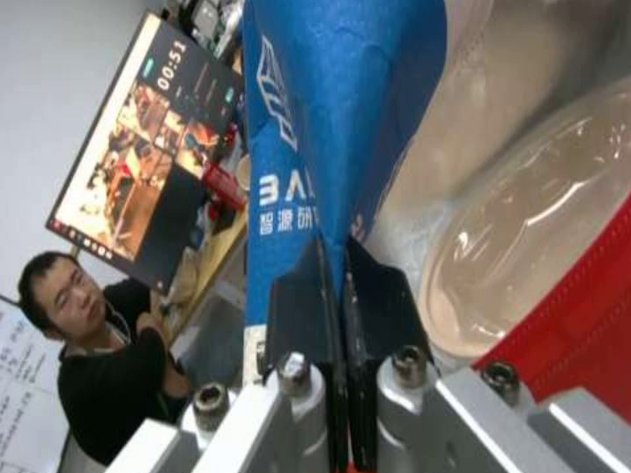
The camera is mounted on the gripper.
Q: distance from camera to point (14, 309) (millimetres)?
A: 2322
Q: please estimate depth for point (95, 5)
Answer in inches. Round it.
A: 180
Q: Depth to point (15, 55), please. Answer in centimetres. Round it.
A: 339
